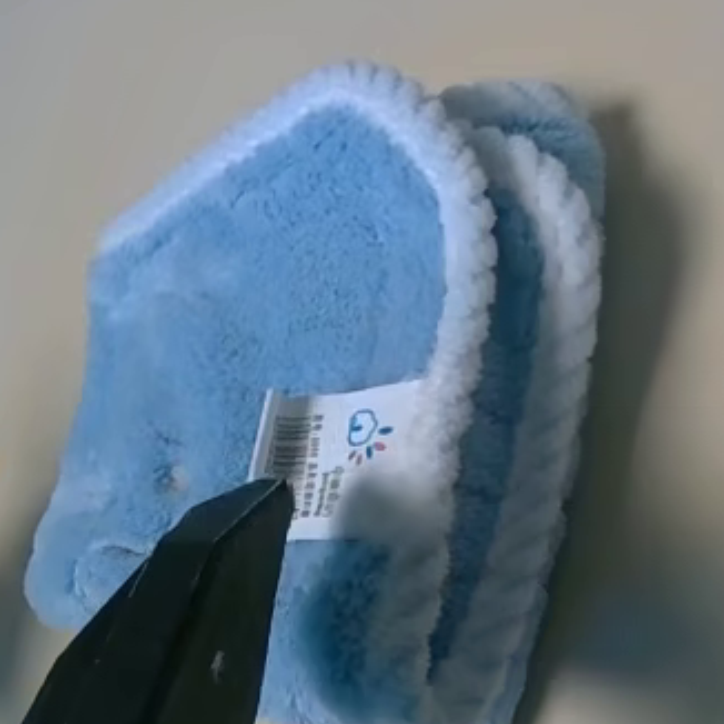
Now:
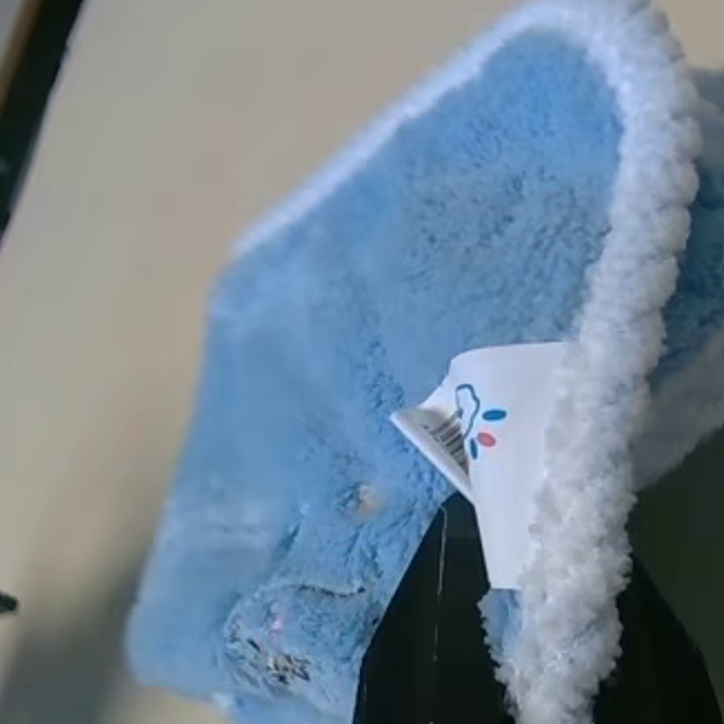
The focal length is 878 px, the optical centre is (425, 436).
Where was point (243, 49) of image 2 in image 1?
[127, 19]
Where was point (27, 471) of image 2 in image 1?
out of view
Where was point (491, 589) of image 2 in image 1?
[299, 455]
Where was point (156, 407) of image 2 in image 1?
[57, 367]
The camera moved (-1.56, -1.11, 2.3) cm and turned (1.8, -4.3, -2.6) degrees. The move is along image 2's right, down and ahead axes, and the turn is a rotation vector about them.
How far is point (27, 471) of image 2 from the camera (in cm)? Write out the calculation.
Same point in image 1: out of view, so can't triangulate
Depth ≈ 41.3 cm
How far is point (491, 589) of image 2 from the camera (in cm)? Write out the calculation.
Same point in image 1: (299, 455)
Lens distortion: small
Corrected for the turn = (299, 455) rotated by (-1.8, 4.3, 2.6) degrees = (364, 478)
Parallax in x = 364 − 491 = -127 px
Pixels from centre = 364 − 425 = -61 px
Depth = (focal length × move right − pixels from centre × move ahead) ÷ parallax = (878 × (-1.56) − (-61) × 2.3) ÷ (-127) = (-1369.68 − (-140.3)) ÷ (-127) = -1229.38 ÷ (-127) = 9.7 cm
